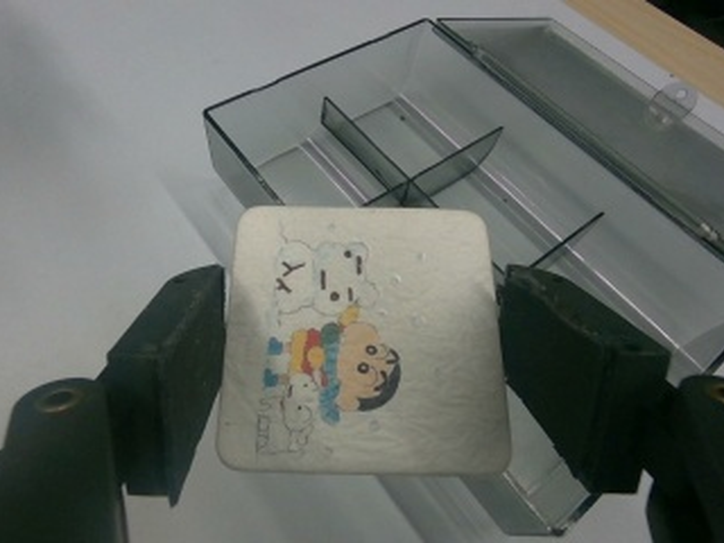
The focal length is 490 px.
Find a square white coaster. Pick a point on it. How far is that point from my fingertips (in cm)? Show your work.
Where the fingertips would meet: pixel (358, 308), depth ≈ 11.2 cm
Square white coaster: pixel (363, 385), depth ≈ 8.6 cm
Forward = object depth - fingertip depth = 8.6 - 11.2 = -2.6 cm
Right of the fingertips ≈ -0.1 cm
Down from the fingertips ≈ 1.2 cm
Total distance = √(forward² + right² + down²) = √((-2.6)² + (-0.1)² + 1.2²) = 2.9 cm
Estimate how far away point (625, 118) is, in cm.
27.1
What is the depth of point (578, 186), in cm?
22.0
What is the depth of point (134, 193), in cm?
22.3
